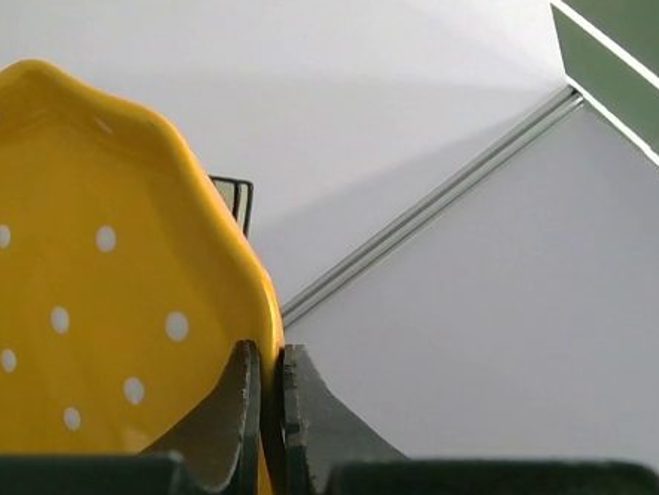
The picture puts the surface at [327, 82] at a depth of 695 mm.
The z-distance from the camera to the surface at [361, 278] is 1008 mm.
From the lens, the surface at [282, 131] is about 716 mm away.
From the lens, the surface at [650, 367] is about 782 mm away.
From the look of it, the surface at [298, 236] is 898 mm from the camera.
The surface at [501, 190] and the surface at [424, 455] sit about 433 mm from each other.
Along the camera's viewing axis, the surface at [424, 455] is 874 mm out.
